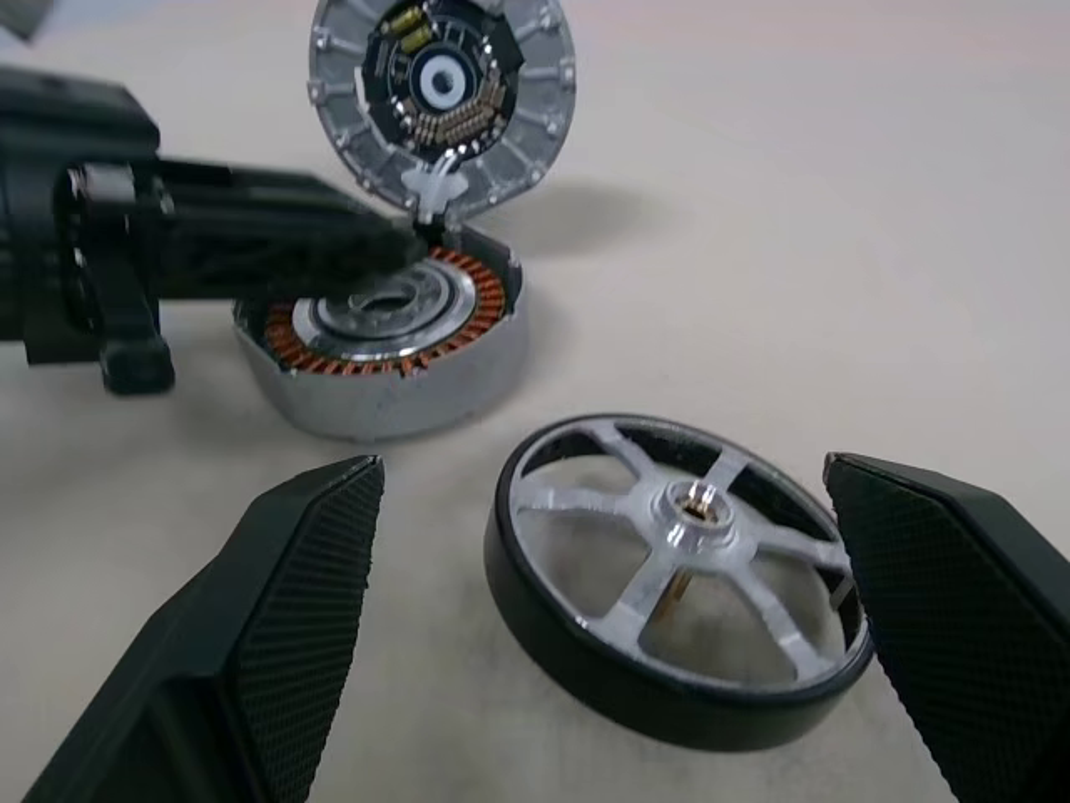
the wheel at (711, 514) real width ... 7.7 centimeters
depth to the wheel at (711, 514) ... 14.6 centimeters
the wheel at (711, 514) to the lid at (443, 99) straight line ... 17.0 centimeters
